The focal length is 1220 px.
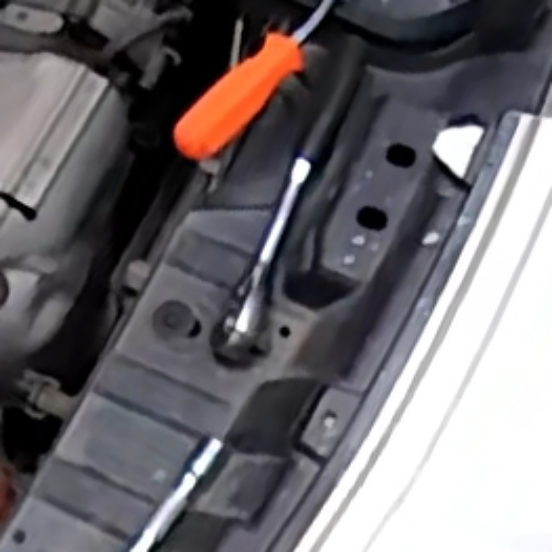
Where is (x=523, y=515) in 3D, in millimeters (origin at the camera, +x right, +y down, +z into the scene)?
(117, 113, 577)

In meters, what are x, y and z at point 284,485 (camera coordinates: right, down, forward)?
(0.004, 0.096, 0.567)

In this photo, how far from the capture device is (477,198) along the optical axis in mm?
590

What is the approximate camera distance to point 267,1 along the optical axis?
2.330 ft

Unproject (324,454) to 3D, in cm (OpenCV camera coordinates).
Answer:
(2.2, 8.1, 55.8)

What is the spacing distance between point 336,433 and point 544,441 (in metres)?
0.106

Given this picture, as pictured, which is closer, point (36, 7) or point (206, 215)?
point (206, 215)

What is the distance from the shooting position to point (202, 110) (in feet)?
2.101

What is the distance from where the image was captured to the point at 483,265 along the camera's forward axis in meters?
0.593

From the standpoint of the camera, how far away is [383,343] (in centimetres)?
57.8

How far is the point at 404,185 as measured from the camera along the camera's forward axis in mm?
641

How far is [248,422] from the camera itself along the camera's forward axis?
2.049 ft

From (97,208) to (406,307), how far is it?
0.366 metres

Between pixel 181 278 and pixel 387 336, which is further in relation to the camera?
pixel 181 278

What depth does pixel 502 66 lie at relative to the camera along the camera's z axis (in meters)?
0.666

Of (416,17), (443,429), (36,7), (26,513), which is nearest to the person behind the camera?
(443,429)

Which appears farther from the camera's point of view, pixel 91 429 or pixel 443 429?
pixel 91 429

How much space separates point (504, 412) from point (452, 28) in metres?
0.226

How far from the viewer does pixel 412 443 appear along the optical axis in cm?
57.1

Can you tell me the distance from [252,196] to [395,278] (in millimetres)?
127

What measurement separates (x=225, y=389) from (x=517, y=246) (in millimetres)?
172

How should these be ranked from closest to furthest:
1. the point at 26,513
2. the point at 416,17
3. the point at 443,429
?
the point at 443,429
the point at 26,513
the point at 416,17

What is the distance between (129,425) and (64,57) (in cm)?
27.0
